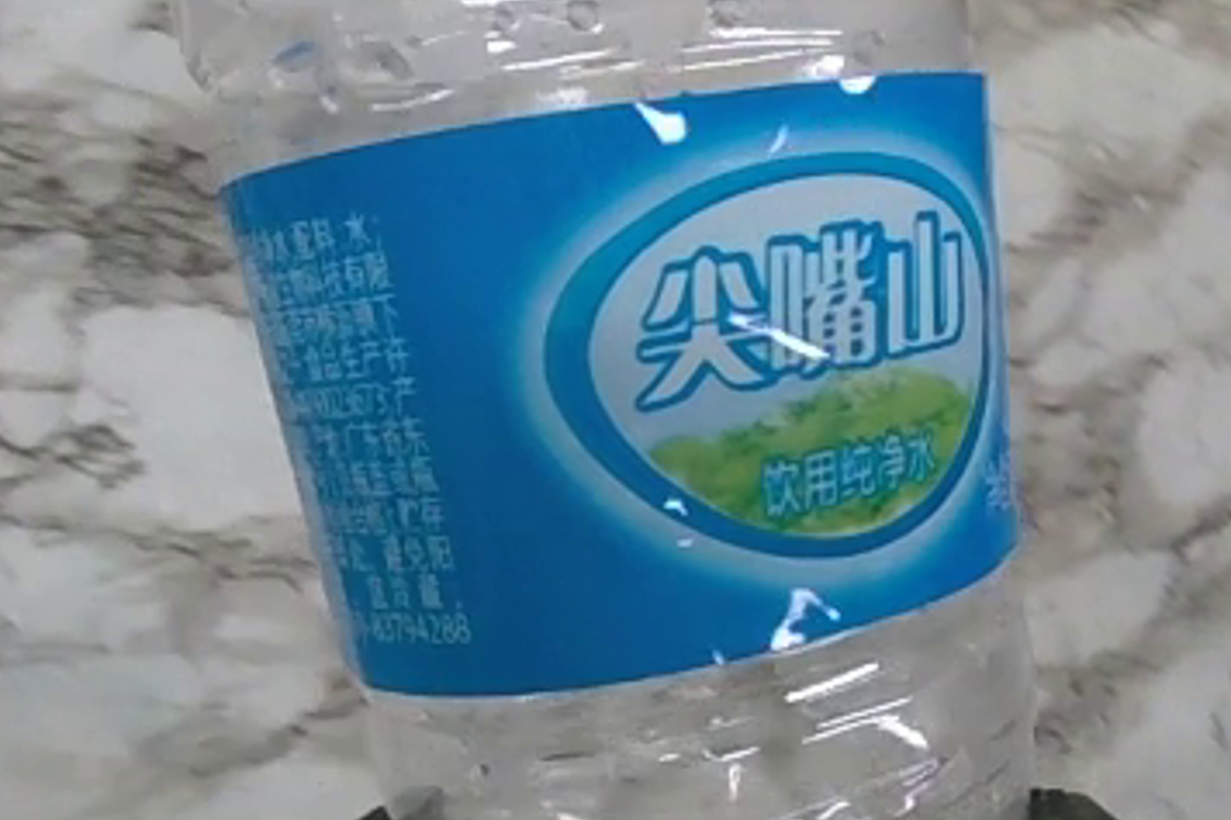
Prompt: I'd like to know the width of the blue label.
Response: Probably around 0.053 m.

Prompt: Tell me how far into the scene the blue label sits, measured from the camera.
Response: That's 0.100 m.

